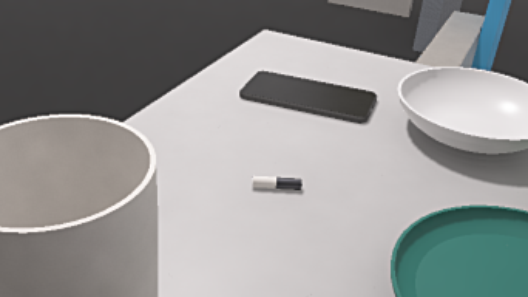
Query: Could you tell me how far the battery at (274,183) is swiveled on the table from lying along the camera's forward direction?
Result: 89°
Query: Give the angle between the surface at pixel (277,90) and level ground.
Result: 0°
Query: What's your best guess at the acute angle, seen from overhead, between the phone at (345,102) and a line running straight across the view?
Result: 20°
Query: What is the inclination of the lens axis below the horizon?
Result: 31°
